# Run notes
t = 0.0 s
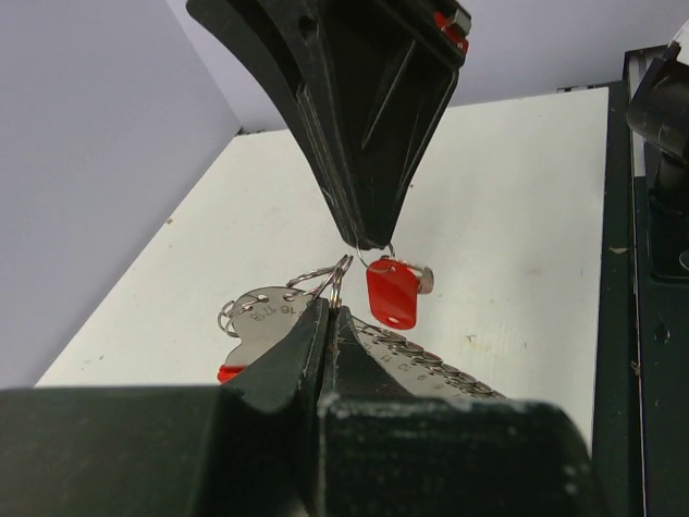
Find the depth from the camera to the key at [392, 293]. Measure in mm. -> I'd estimate 172 millimeters.
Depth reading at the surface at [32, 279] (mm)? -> 625 millimeters or so.
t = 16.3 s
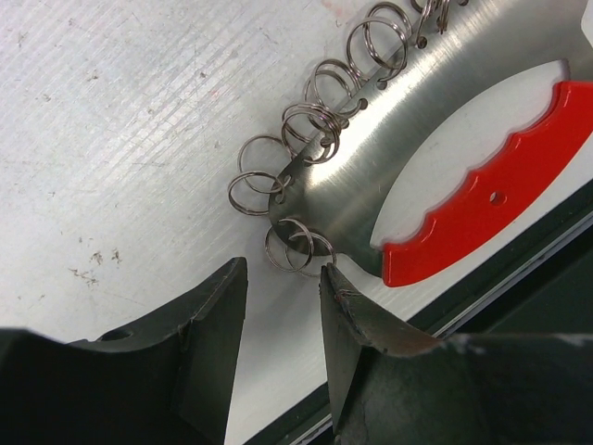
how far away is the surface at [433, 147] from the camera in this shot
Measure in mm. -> The depth is 150 millimeters.
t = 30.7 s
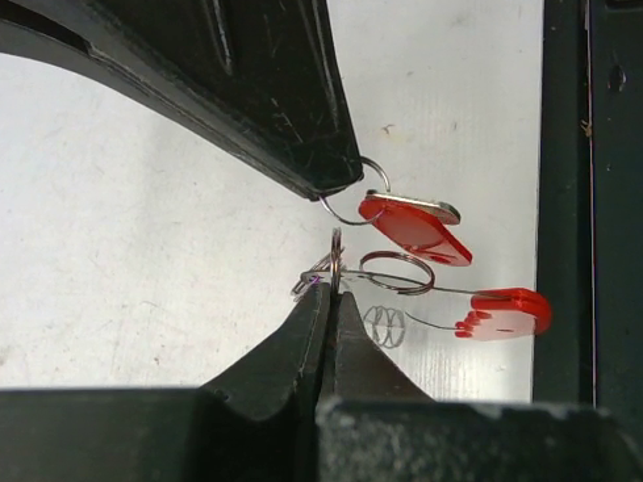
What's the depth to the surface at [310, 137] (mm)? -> 113 millimeters, roughly.
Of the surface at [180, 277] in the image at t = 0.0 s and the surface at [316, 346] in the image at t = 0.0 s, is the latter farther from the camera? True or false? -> False
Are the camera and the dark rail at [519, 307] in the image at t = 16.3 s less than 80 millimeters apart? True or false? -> False
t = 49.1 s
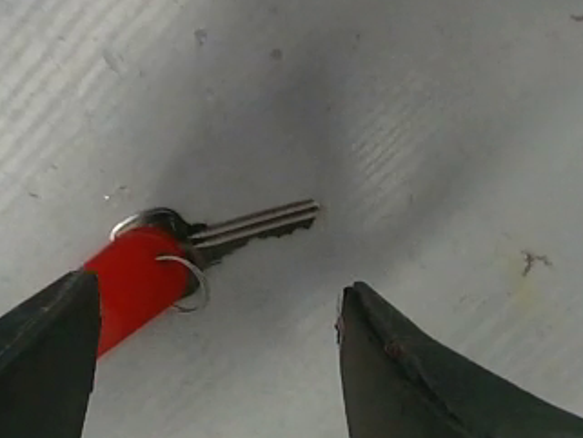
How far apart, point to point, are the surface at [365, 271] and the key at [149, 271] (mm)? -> Roughly 55 millimeters in a straight line.
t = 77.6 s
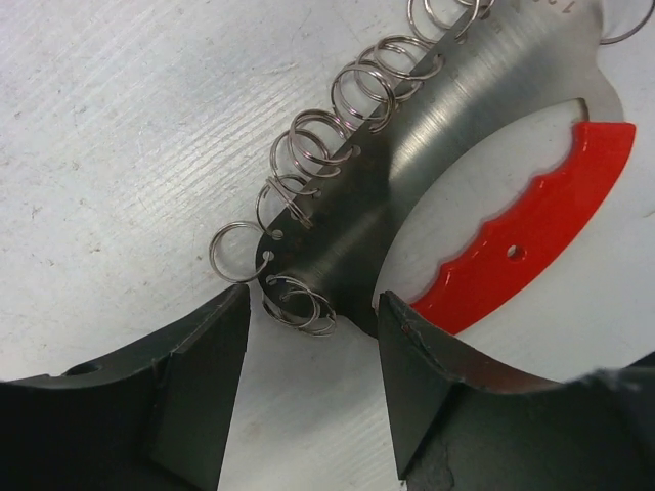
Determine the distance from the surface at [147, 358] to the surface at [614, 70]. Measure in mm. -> ~172 millimeters
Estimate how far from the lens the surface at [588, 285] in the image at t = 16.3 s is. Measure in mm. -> Around 179 millimeters.
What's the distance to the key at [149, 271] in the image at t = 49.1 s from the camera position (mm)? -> 175 millimeters or so.
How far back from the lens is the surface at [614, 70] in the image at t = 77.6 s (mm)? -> Its depth is about 140 millimeters.
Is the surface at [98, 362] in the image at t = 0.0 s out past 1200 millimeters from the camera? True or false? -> False
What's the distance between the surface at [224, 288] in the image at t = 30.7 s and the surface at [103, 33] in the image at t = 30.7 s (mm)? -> Around 311 millimeters.
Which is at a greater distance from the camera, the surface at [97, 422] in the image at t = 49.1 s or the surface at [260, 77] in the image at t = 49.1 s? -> That would be the surface at [97, 422] in the image at t = 49.1 s.
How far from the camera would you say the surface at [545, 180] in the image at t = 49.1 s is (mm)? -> I'd say 182 millimeters.
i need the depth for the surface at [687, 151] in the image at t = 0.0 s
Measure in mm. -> I'd estimate 345 millimeters.
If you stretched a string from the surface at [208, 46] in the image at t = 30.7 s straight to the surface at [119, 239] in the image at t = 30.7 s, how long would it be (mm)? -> Best guess: 382 millimeters.
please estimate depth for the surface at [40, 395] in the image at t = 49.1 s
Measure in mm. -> About 106 millimeters from the camera.
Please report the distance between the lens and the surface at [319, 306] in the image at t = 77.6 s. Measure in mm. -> It's 159 millimeters away.
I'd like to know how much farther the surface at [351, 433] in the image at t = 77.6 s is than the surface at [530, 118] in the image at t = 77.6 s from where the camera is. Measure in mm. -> I'd say 31 millimeters.
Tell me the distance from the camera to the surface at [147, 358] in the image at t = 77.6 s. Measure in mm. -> Close to 81 millimeters.
